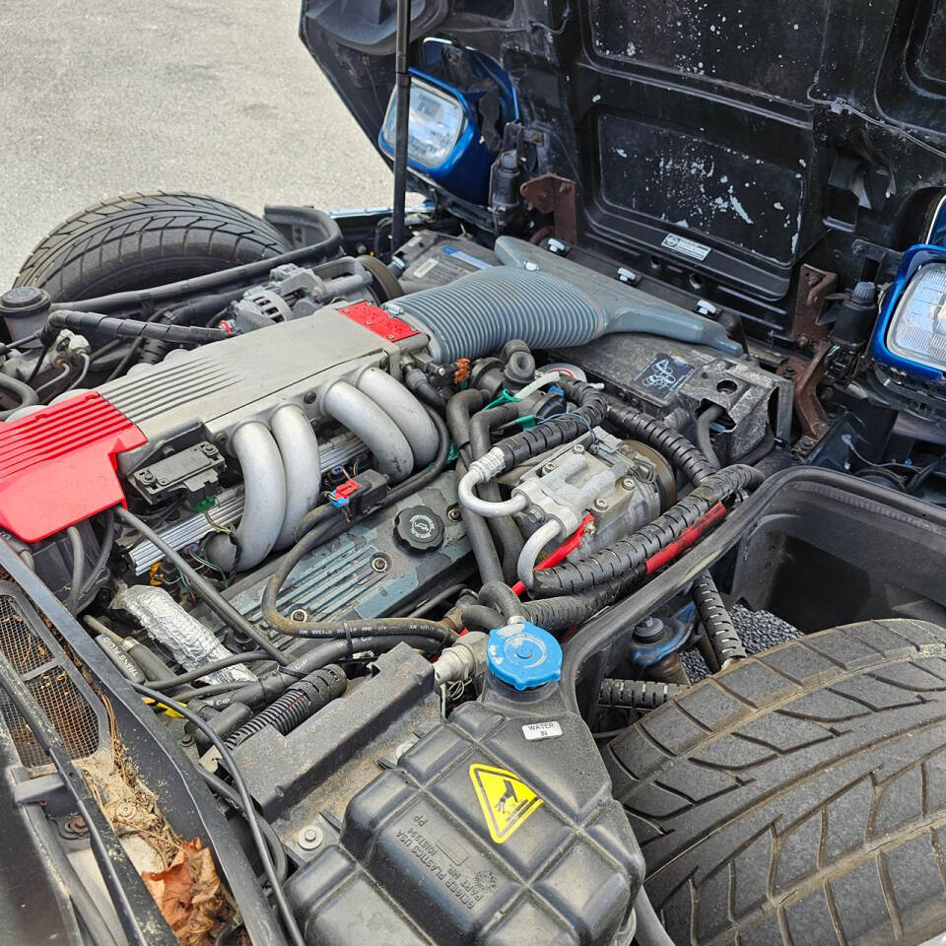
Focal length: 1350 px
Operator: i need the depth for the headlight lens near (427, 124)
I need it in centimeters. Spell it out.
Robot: Two hundred ten centimetres
